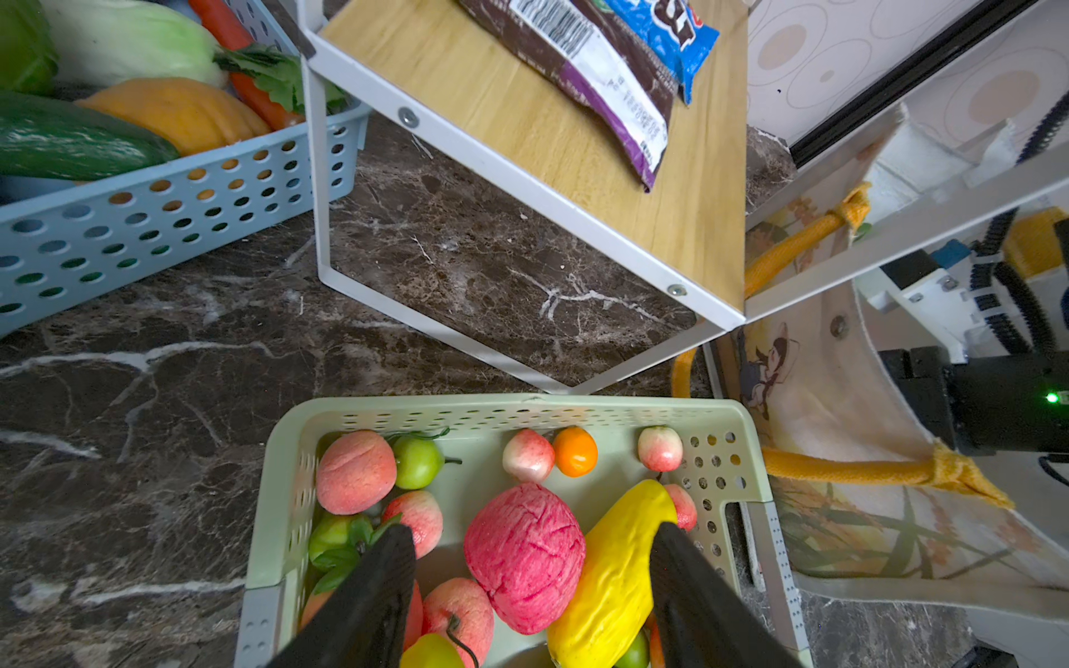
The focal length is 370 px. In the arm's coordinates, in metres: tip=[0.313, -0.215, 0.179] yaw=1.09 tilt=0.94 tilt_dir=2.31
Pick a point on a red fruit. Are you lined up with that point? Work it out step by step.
Red fruit: at (458, 599)
Spot straight below the gripper: (422, 525)
Gap right in the image ~ 0.023 m
Gap up in the image ~ -0.035 m
Image right, in the arm's axes = (cos(yaw), sin(yaw)) = (cos(1.09), sin(1.09)) = (0.462, 0.887)
Image up, in the arm's axes = (-sin(yaw), cos(yaw)) = (-0.887, 0.462)
Move = gap right * image right + gap up * image up = 0.023 * (0.462, 0.887) + (-0.035) * (-0.887, 0.462) = (0.042, 0.004) m
New position = tip + move = (0.313, -0.215) + (0.042, 0.004) = (0.355, -0.211) m
Length of the move = sqrt(0.042**2 + 0.004**2) = 0.042 m
Lined up (within 0.02 m)? 0.042 >= 0.02, so no
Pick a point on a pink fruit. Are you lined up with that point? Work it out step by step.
Pink fruit: at (358, 467)
Spot straight below the gripper: (422, 525)
Gap right in the image ~ -0.038 m
Gap up in the image ~ 0.027 m
Image right, in the arm's axes = (cos(yaw), sin(yaw)) = (cos(1.09), sin(1.09)) = (0.462, 0.887)
Image up, in the arm's axes = (-sin(yaw), cos(yaw)) = (-0.887, 0.462)
Move = gap right * image right + gap up * image up = -0.038 * (0.462, 0.887) + 0.027 * (-0.887, 0.462) = (-0.042, -0.021) m
New position = tip + move = (0.313, -0.215) + (-0.042, -0.021) = (0.271, -0.236) m
Length of the move = sqrt((-0.042)**2 + (-0.021)**2) = 0.047 m
Lined up (within 0.02 m)? 0.047 >= 0.02, so no
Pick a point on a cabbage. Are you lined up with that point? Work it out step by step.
Cabbage: at (120, 40)
Spot straight below the gripper: (422, 525)
Gap right in the image ~ -0.187 m
Gap up in the image ~ 0.226 m
Image right, in the arm's axes = (cos(yaw), sin(yaw)) = (cos(1.09), sin(1.09)) = (0.462, 0.887)
Image up, in the arm's axes = (-sin(yaw), cos(yaw)) = (-0.887, 0.462)
Move = gap right * image right + gap up * image up = -0.187 * (0.462, 0.887) + 0.226 * (-0.887, 0.462) = (-0.287, -0.061) m
New position = tip + move = (0.313, -0.215) + (-0.287, -0.061) = (0.026, -0.276) m
Length of the move = sqrt((-0.287)**2 + (-0.061)**2) = 0.293 m
Lined up (within 0.02 m)? 0.293 >= 0.02, so no
